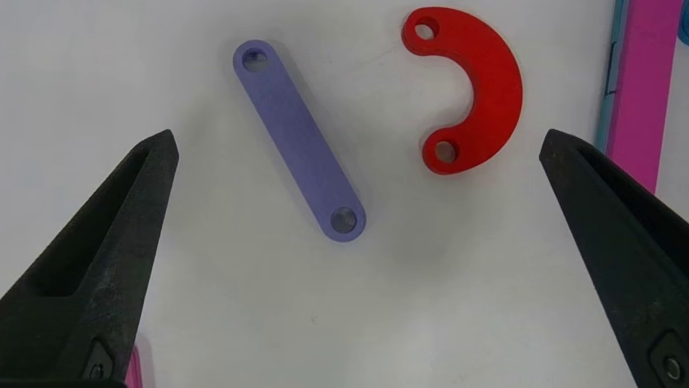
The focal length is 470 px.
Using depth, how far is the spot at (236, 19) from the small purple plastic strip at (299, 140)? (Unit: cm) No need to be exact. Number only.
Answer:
6
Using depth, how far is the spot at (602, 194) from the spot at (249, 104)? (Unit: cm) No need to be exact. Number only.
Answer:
13
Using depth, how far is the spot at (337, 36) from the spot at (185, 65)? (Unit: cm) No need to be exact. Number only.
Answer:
6
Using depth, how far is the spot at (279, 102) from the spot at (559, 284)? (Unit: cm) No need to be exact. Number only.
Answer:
14
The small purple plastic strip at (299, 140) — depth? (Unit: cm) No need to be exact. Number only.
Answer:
18
